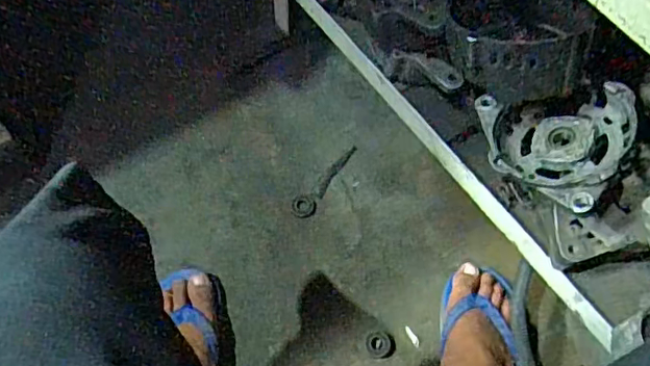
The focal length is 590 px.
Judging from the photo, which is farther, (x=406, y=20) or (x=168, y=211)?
(x=168, y=211)

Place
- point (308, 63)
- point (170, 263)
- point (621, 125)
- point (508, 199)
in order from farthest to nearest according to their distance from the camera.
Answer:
point (308, 63), point (170, 263), point (508, 199), point (621, 125)

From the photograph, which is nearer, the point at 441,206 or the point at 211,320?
the point at 211,320

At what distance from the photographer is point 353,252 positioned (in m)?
0.787

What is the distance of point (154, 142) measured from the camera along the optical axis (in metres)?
0.848

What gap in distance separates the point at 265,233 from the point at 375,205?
158 mm

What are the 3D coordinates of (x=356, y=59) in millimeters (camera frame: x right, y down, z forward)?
(42, -162, 768)

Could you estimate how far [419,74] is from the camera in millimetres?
704

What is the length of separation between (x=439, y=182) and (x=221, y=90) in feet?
1.172

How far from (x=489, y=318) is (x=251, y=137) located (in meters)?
0.418

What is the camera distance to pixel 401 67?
0.715 metres

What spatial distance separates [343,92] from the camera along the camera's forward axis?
904mm

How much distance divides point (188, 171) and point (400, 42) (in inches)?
13.81

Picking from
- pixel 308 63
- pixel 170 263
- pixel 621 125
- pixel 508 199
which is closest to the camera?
pixel 621 125

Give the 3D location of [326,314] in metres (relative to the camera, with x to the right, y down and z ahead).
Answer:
(0.002, 0.169, 0.750)

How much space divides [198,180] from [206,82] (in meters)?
0.165

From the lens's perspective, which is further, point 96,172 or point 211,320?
point 96,172

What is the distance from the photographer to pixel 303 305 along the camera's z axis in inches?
29.68

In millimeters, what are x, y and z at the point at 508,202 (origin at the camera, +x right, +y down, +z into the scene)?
(212, 22, 674)

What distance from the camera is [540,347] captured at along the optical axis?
0.738 meters

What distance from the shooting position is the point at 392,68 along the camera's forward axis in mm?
726

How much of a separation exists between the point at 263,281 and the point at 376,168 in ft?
0.749

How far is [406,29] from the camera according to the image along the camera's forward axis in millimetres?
687
